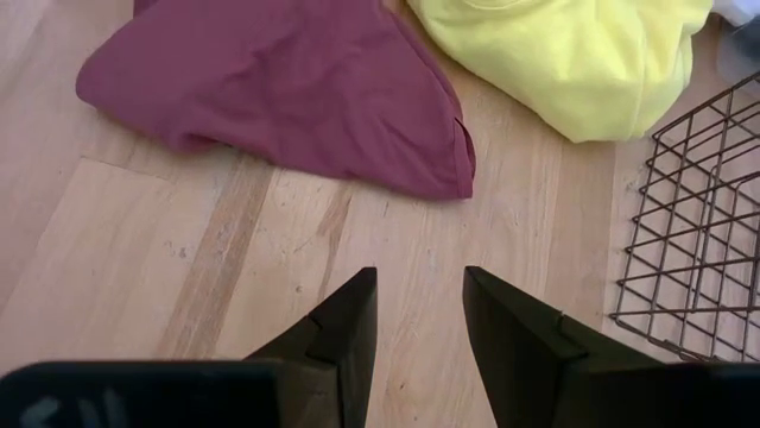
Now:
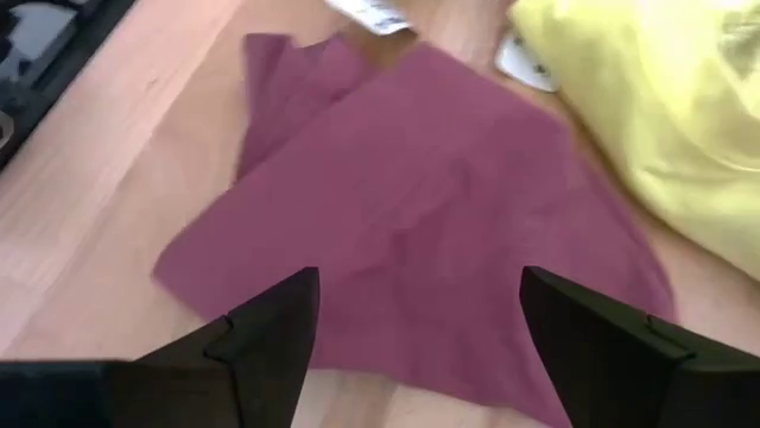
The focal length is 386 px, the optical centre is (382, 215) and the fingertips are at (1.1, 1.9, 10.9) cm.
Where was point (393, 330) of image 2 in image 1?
[265, 122]
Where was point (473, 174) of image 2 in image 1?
[309, 15]
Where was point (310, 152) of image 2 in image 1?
out of view
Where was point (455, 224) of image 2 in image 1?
[300, 49]
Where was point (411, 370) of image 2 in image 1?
[282, 153]
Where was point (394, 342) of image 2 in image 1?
[267, 131]
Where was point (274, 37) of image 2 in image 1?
out of view
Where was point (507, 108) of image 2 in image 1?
out of view
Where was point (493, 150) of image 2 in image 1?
out of view
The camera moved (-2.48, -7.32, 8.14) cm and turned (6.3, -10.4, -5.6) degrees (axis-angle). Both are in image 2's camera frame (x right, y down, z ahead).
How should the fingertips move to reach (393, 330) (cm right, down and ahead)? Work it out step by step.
In image 1: (265, 122)
Lens distortion: small
With the camera's turn undone = (265, 122) rotated by (-6.3, 10.4, 5.6) degrees = (347, 161)
Shift in y = 161 - 330 = -169 px
Pixels from centre = 161 - 215 = -54 px
Depth = (focal length * move down - pixels from centre * move ahead) / shift = (386 * (-7.32) - (-54) * 8.14) / (-169) = (-2825.52 - (-439.56)) / (-169) = -2385.96 / (-169) = 14.1 cm
Right of the camera = (x - centre x) * depth / focal length = (393 - 382) * 14.1 / 386 = 0.4 cm
Down from the camera = (y - centre y) * depth / focal length = (330 - 215) * 14.1 / 386 = 4.2 cm
From the fingertips = (right, down, depth) - fingertips = (0.4, 4.2, 14.1) - (1.1, 1.9, 10.9) = (-0.7, 2.3, 3.2) cm
If I closed now, would that point be between the fingertips? no
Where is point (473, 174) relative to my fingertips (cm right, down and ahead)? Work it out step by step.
In image 1: (309, 15)
Lens distortion: small
With the camera's turn undone = (309, 15) rotated by (-6.3, 10.4, 5.6) degrees = (398, 66)
Shift in y = 66 - 174 = -108 px
Pixels from centre = 66 - 215 = -149 px
Depth = (focal length * move down - pixels from centre * move ahead) / shift = (386 * (-7.32) - (-149) * 8.14) / (-108) = (-2825.52 - (-1212.86)) / (-108) = -1612.66 / (-108) = 14.9 cm
Right of the camera = (x - centre x) * depth / focal length = (473 - 382) * 14.9 / 386 = 3.5 cm
Down from the camera = (y - centre y) * depth / focal length = (174 - 215) * 14.9 / 386 = -1.6 cm
From the fingertips = (right, down, depth) - fingertips = (3.5, -1.6, 14.9) - (1.1, 1.9, 10.9) = (2.4, -3.5, 4.0) cm
If I closed now, would that point be between the fingertips? no
